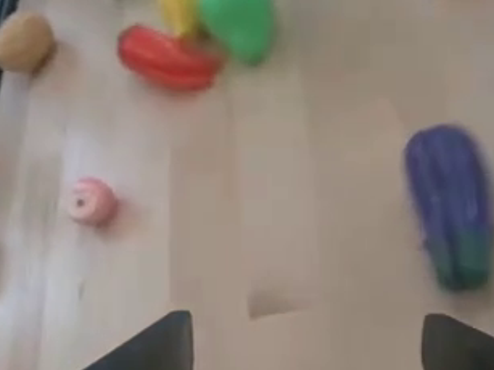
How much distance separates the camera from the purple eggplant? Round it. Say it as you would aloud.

Eight inches

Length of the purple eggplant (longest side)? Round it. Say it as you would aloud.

Three inches

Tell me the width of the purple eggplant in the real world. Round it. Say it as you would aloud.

One inch

